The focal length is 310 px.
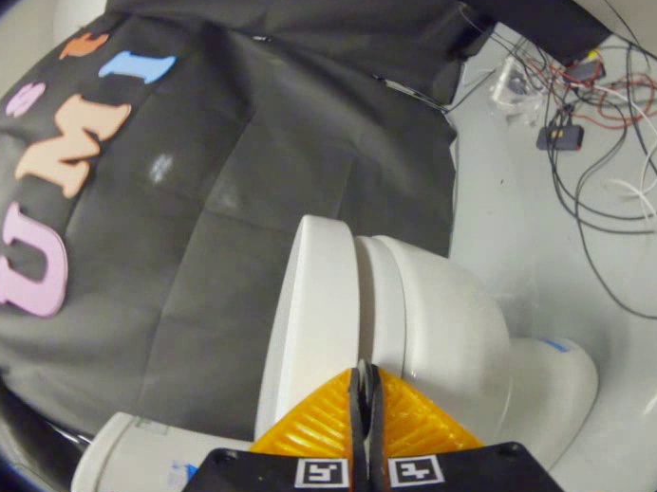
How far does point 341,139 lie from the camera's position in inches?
36.95

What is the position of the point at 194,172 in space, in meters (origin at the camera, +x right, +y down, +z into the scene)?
(-0.383, -0.238, 0.801)

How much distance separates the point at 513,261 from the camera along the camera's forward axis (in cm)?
63.7

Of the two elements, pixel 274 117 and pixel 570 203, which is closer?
pixel 570 203

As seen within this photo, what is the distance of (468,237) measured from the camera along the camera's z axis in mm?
865

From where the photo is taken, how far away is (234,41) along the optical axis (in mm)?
942

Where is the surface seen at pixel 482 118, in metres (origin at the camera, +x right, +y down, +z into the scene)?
(0.556, -0.554, 0.961)

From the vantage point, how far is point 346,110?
947 millimetres

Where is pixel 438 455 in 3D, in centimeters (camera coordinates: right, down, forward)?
(2.9, 6.8, 6.4)

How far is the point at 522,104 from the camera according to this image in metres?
0.685

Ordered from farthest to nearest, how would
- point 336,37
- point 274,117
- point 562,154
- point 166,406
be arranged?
1. point 336,37
2. point 274,117
3. point 166,406
4. point 562,154

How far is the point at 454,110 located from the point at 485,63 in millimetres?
312

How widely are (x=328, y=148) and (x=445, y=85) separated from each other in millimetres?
765

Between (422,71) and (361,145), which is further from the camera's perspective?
(422,71)

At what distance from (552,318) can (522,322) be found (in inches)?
3.14

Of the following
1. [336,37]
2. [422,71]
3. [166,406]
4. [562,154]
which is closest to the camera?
[562,154]

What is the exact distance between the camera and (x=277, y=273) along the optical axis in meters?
0.787

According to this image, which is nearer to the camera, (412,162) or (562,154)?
(562,154)

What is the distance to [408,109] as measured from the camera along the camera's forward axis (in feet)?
3.554

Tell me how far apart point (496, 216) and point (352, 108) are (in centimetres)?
61.4

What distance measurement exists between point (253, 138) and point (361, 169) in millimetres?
351

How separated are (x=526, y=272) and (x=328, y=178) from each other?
61.1 cm

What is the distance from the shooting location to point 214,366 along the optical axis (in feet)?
2.224
